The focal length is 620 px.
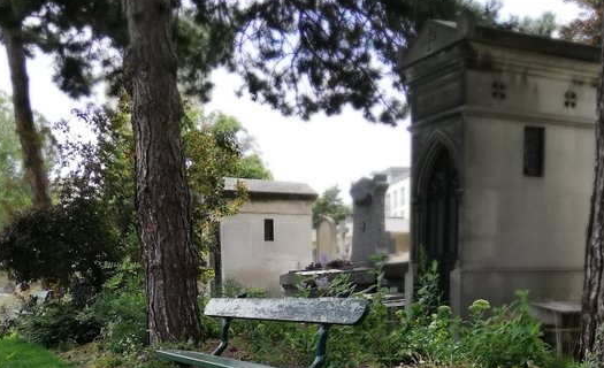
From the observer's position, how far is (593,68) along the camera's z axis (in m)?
7.90

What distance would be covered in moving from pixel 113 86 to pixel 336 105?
14.5 ft

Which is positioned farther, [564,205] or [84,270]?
[84,270]

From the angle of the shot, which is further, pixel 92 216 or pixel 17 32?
pixel 17 32

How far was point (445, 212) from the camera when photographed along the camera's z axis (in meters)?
7.79

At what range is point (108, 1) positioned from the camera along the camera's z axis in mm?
11408

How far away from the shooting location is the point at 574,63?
7817 millimetres

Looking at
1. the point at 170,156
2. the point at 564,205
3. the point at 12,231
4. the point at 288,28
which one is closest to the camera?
the point at 170,156

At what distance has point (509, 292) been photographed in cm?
737

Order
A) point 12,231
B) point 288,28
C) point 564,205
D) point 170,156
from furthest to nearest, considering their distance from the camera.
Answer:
point 288,28 > point 12,231 > point 564,205 > point 170,156

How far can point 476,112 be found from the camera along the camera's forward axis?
728 centimetres

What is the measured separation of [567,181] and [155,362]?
542 centimetres

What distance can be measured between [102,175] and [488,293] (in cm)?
678

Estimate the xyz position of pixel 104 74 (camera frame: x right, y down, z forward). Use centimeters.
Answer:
(-424, -235, 1316)

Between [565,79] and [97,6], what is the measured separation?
318 inches

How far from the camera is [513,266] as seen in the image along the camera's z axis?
7429mm

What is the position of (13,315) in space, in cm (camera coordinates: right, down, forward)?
(-499, 228, 1055)

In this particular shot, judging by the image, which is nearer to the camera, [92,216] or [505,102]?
[505,102]

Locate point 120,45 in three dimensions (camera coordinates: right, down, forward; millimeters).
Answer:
(-3619, -2760, 12241)

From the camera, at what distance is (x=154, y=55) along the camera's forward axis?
6744 millimetres

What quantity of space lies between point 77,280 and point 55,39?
217 inches

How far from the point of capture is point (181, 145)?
6.82 m

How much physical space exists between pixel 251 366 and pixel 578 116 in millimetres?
5932
